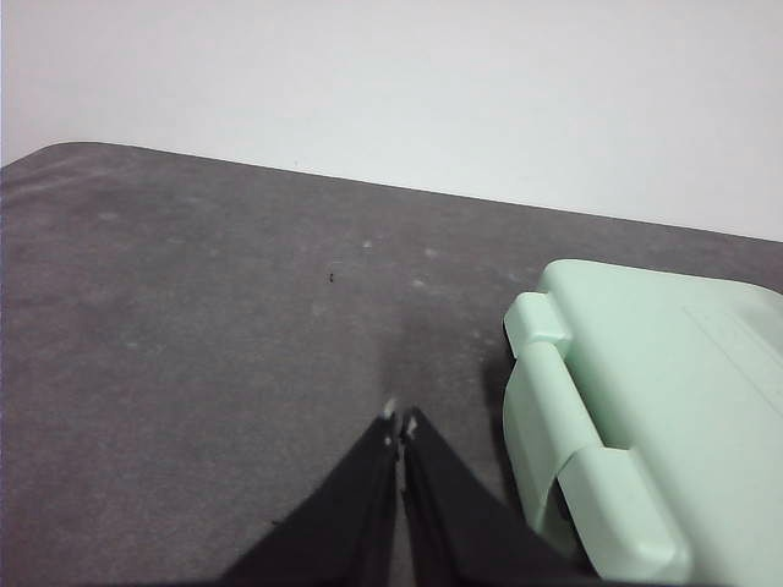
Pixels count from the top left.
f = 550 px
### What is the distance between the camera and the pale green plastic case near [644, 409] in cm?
22.9

